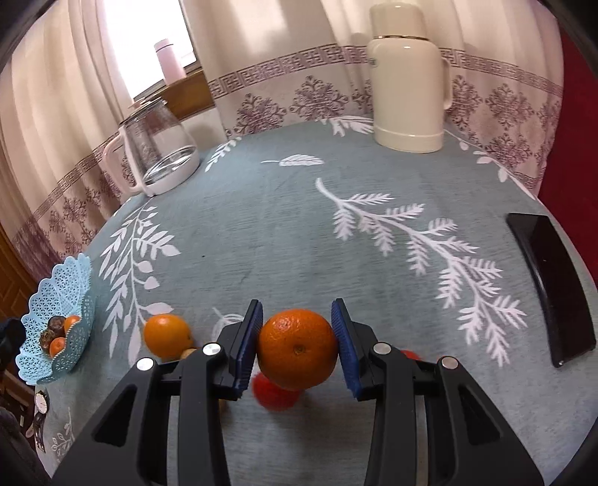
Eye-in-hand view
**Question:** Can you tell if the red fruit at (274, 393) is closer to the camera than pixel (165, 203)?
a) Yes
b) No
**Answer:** a) Yes

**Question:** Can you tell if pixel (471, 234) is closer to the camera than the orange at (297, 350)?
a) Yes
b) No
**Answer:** b) No

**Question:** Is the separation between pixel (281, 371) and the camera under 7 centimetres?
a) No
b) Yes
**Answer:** a) No

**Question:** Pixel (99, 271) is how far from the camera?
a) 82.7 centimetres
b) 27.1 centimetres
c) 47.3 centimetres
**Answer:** b) 27.1 centimetres

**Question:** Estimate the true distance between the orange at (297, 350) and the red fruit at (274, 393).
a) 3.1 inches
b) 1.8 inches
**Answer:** b) 1.8 inches

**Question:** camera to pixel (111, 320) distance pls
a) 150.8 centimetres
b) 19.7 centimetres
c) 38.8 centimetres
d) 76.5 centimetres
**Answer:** b) 19.7 centimetres

